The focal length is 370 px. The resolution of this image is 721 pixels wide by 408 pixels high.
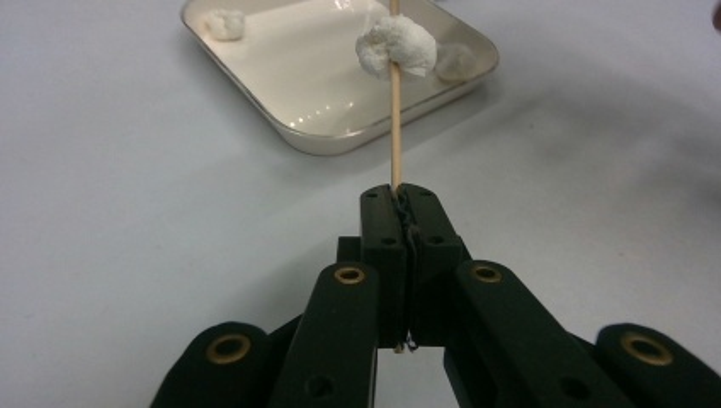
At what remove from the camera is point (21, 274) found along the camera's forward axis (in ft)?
0.44

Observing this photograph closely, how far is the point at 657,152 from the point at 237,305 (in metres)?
0.24

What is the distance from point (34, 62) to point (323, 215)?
19.1 cm

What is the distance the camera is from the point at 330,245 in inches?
6.08

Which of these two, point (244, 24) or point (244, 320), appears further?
point (244, 24)

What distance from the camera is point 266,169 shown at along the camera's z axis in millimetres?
176

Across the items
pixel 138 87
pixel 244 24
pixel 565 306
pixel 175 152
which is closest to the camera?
pixel 565 306

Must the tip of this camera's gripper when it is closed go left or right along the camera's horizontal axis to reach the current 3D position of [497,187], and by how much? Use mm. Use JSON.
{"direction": "right", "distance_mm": 58}

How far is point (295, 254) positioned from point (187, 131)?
0.295ft

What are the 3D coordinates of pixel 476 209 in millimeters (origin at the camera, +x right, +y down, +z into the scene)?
(55, 3, 173)

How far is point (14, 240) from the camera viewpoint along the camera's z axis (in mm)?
142

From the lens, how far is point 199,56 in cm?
22.2

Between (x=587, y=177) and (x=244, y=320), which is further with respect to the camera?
(x=587, y=177)

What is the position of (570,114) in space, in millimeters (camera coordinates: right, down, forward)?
(128, -55, 224)

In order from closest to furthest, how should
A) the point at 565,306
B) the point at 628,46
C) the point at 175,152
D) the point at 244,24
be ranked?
the point at 565,306, the point at 175,152, the point at 244,24, the point at 628,46

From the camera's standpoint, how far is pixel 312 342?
0.06 meters

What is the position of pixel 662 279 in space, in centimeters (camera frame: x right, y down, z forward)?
(13.3, 3.3, 16.1)

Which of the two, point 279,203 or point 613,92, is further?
point 613,92

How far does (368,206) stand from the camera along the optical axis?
0.304 feet

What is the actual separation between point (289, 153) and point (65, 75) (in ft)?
0.45

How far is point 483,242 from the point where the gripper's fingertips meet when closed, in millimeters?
67

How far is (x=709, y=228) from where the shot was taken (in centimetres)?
18.1

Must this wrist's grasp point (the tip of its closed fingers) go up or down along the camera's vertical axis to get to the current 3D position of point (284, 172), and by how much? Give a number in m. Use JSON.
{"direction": "up", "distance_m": 0.023}

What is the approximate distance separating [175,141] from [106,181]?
0.04m

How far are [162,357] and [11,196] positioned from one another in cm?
10.2

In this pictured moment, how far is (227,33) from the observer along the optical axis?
230 mm

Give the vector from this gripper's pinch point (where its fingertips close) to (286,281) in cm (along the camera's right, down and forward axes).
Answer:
(-3.8, 2.2, 3.0)
